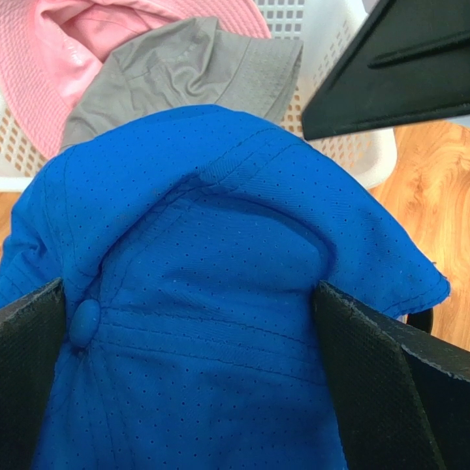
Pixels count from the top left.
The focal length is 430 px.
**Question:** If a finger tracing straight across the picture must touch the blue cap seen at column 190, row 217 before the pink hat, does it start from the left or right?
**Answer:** right

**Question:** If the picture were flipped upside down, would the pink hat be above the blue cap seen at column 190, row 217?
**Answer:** no

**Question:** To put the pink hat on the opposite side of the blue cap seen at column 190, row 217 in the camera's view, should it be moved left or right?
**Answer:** right

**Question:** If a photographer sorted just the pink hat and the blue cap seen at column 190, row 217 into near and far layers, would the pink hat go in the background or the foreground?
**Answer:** the background

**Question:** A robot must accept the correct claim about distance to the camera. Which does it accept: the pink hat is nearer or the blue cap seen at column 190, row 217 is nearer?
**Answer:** the blue cap is nearer

